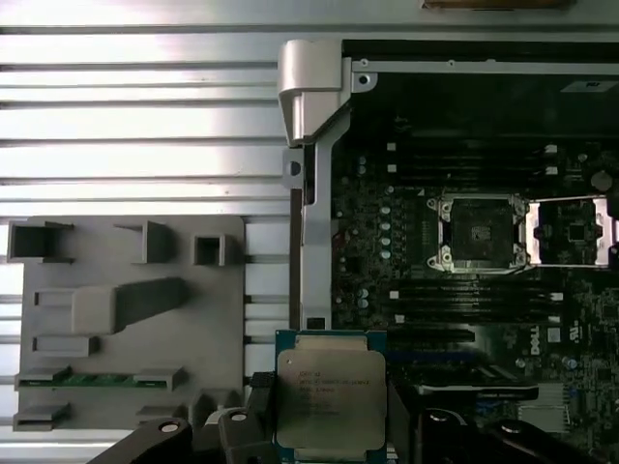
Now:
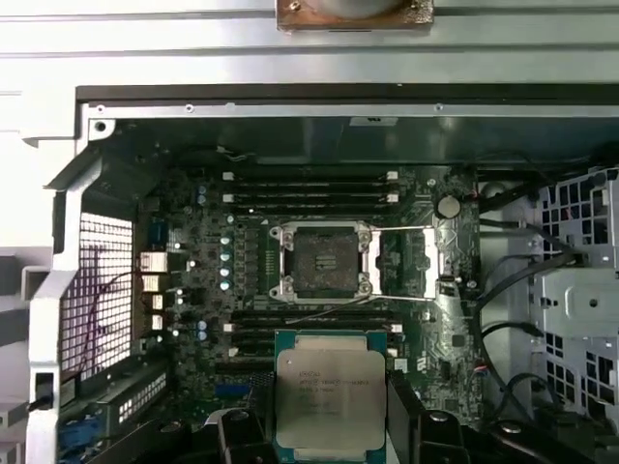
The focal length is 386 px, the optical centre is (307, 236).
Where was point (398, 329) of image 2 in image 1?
[560, 297]
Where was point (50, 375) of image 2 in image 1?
[322, 320]
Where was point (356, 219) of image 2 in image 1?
[509, 192]
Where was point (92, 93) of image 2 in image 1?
[356, 47]
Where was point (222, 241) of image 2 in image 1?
[383, 210]
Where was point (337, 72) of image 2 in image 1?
hidden
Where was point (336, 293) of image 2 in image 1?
[491, 263]
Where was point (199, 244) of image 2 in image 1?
[357, 213]
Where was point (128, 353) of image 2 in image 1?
hidden
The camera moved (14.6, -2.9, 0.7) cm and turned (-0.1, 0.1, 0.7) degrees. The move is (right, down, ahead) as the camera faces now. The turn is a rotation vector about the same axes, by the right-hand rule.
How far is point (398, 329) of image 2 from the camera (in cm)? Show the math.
Same point in image 1: (560, 297)
Lens distortion: small
With the camera's turn undone = (560, 297) rotated by (0.1, -0.1, -0.7) degrees = (560, 293)
Disparity in x = 560 − 398 = 162 px
Pixels from centre = 560 − 307 = 253 px
Depth = (focal length × move right − pixels from centre × move ahead) ÷ disparity = (386 × 14.6 − 253 × 0.7) ÷ 162 = (5635.6 − 177.1) ÷ 162 = 5458.5 ÷ 162 = 33.7 cm
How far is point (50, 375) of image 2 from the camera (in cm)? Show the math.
Same point in image 1: (322, 320)
Lens distortion: small
With the camera's turn undone = (322, 320) rotated by (0.1, -0.1, -0.7) degrees = (322, 319)
Disparity in x = 322 − 50 = 272 px
Pixels from centre = 322 − 307 = 15 px
Depth = (focal length × move right − pixels from centre × move ahead) ÷ disparity = (386 × 14.6 − 15 × 0.7) ÷ 272 = (5635.6 − 10.5) ÷ 272 = 5625.1 ÷ 272 = 20.7 cm
